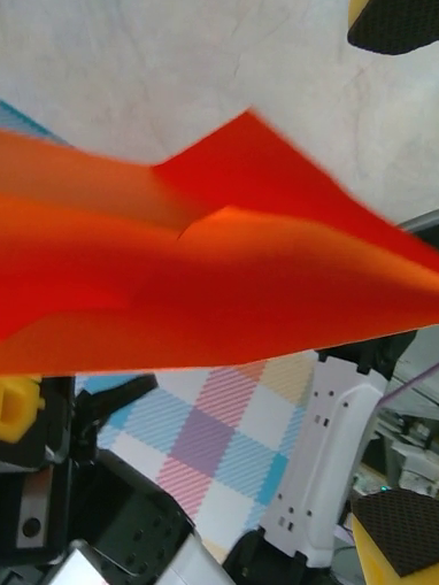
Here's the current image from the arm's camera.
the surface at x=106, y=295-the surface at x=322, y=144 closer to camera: The surface at x=106, y=295
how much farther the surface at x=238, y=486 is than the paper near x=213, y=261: 0.633 m
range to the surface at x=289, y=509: 0.423 m
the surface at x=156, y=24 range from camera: 0.383 m
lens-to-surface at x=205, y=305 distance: 0.106 m
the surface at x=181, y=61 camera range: 0.411 m
